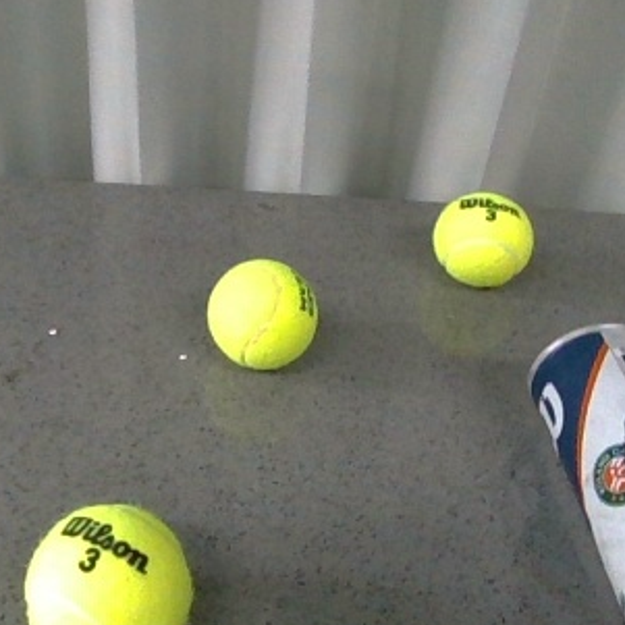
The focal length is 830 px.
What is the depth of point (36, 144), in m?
0.74
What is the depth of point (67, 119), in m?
0.72
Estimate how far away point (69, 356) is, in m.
0.52
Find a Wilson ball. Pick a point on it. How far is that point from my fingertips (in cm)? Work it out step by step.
Where the fingertips would meet: at (277, 406), depth ~ 10.2 cm
Wilson ball: at (106, 588), depth ~ 31.7 cm
Ahead = object depth - fingertip depth = 31.7 - 10.2 = 21.5 cm
Right of the fingertips ~ -4.6 cm
Down from the fingertips ~ 11.6 cm
Distance = sqrt(ahead**2 + right**2 + down**2) = sqrt(21.5**2 + (-4.6)**2 + 11.6**2) = 24.9 cm
